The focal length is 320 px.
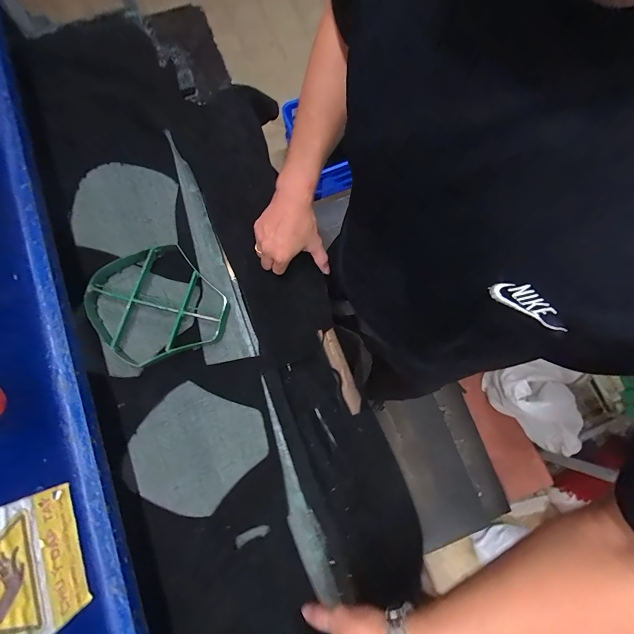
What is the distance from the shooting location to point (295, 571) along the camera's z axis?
474 mm

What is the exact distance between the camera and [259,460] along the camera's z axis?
0.512 meters

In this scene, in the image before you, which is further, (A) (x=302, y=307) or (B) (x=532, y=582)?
(A) (x=302, y=307)

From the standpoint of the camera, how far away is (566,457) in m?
1.344

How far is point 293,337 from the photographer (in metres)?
0.563

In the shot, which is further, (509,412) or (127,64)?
(509,412)

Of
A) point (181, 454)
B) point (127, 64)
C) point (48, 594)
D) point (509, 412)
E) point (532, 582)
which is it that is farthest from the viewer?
point (509, 412)

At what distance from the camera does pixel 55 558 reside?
0.334m

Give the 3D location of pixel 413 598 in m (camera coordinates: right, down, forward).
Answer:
(0.140, 0.407, 0.466)

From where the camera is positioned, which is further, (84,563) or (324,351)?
(324,351)

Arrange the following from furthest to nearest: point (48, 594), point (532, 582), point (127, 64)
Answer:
1. point (127, 64)
2. point (48, 594)
3. point (532, 582)

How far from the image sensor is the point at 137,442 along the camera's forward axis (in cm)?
50.9

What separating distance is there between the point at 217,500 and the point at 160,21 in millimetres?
902

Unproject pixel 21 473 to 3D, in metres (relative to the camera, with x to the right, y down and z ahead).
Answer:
(-0.303, 0.161, 0.330)

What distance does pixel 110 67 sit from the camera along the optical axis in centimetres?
57.0

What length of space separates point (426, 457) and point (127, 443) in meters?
1.250

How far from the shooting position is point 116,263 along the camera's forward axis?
544mm

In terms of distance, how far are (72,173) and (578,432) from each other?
1889mm

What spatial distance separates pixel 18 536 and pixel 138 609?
6.71 inches

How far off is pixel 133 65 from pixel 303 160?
441 millimetres

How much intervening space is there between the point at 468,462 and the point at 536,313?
4.806ft

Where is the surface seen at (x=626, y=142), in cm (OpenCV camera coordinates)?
(13.6, -7.7, 14.2)

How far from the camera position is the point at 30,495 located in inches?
13.05
